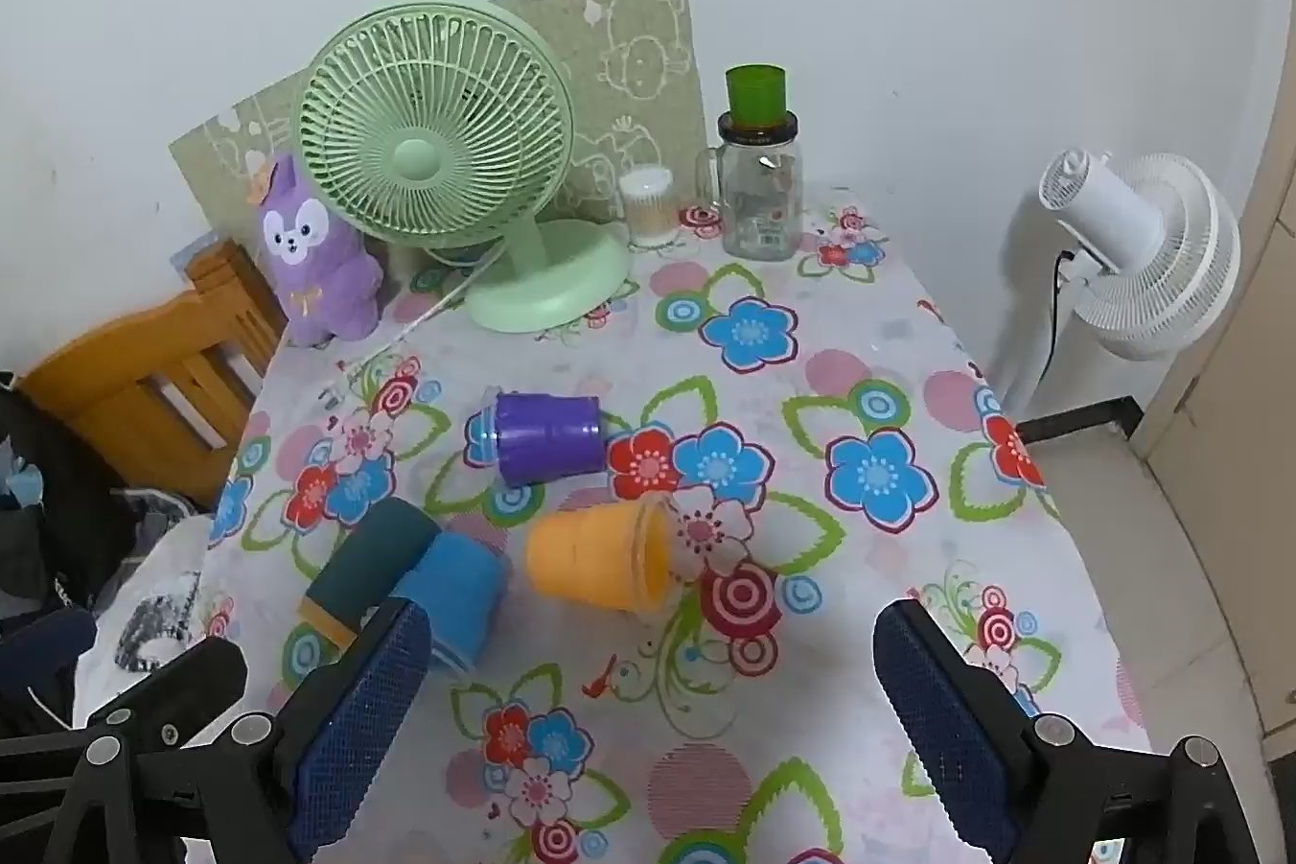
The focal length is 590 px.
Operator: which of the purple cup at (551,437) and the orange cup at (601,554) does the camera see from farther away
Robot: The purple cup.
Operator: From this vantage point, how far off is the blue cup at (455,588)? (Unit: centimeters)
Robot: About 33.1cm.
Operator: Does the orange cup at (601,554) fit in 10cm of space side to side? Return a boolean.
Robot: True
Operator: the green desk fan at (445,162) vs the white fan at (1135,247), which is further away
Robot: The white fan.
